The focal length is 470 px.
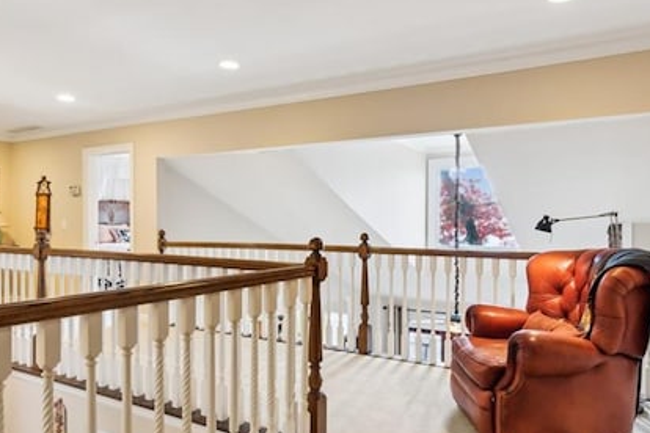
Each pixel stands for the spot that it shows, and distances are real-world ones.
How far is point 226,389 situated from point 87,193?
4.37 metres

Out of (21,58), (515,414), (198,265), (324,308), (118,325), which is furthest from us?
(324,308)

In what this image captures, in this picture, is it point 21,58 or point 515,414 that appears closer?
point 515,414

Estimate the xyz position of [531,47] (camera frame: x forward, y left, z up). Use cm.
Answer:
(330, -149, 121)

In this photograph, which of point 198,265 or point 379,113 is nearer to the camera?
point 198,265

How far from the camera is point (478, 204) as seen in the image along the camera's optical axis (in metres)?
6.66

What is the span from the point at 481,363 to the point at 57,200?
604 cm

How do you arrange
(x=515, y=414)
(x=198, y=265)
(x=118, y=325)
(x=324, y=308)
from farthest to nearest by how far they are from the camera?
(x=324, y=308), (x=198, y=265), (x=515, y=414), (x=118, y=325)

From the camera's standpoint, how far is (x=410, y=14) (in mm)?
2857

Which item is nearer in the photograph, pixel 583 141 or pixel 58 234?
pixel 583 141

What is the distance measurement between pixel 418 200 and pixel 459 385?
4.46 m

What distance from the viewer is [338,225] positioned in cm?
652

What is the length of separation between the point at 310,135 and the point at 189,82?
122cm

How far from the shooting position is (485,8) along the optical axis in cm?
275

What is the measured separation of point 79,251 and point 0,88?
7.63 ft

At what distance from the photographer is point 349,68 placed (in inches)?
153

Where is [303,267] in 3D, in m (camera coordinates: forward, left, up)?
(2.31, 0.10, -0.25)

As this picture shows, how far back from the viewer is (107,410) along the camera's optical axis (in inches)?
119

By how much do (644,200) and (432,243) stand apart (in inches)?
119

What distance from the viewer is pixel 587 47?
3178mm

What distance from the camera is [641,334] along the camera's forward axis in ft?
7.30

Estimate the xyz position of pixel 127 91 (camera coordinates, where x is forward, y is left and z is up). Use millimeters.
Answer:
(4694, 1943, 1237)

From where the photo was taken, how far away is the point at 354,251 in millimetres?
4192
